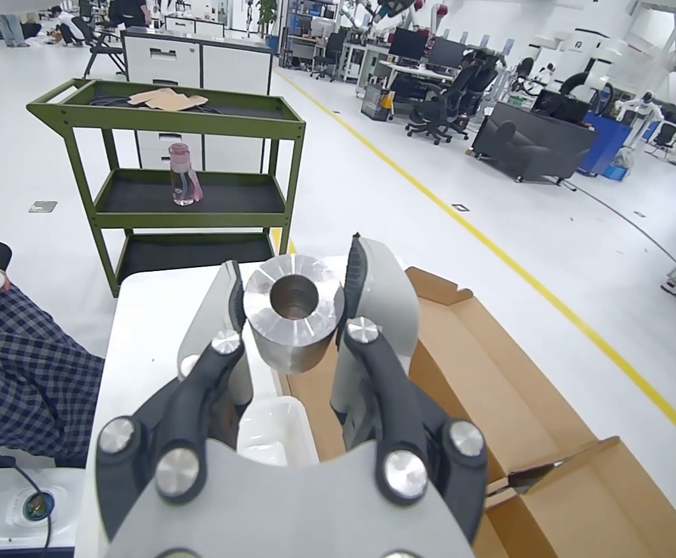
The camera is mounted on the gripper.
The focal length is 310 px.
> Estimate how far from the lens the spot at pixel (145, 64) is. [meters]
about 1.28 m
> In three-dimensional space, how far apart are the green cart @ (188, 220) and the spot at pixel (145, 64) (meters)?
about 1.00 m
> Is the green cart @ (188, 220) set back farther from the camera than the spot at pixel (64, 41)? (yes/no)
no
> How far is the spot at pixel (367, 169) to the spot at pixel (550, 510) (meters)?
about 2.70 m
